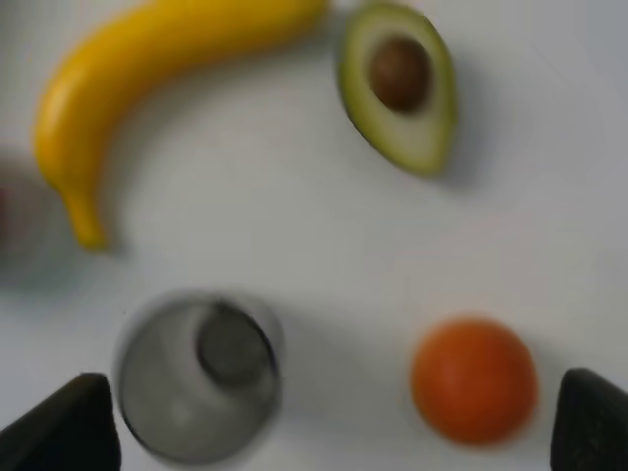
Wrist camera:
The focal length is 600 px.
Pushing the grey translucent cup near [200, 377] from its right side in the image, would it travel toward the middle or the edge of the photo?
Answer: The edge
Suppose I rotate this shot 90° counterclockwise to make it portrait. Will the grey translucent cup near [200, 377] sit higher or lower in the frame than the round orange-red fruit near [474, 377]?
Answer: Lower
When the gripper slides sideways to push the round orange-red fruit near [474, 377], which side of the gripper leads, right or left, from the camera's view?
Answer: Right
